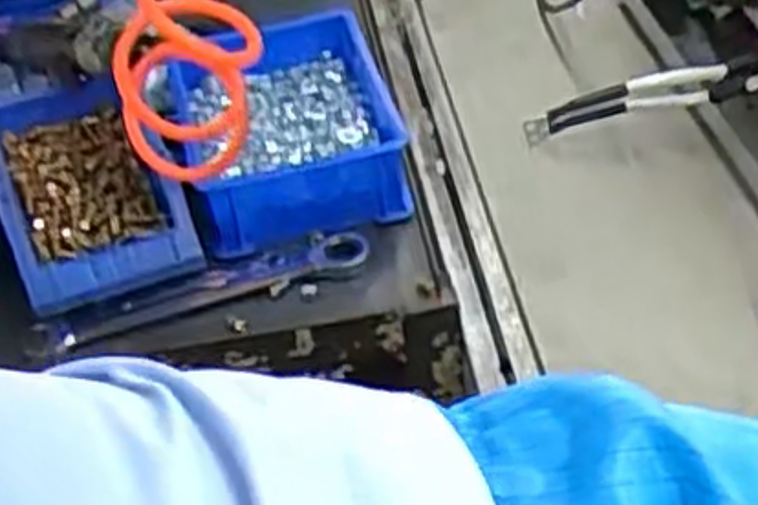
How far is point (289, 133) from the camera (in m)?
0.822
